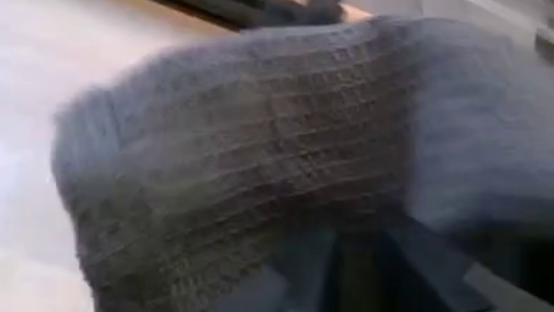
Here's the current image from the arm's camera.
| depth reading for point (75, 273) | 227 mm |
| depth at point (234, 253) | 101 mm |
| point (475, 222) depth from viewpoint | 94 mm |
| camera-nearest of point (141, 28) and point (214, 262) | point (214, 262) |
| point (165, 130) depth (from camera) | 106 mm |
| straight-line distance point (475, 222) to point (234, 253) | 51 mm |
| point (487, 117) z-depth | 100 mm |
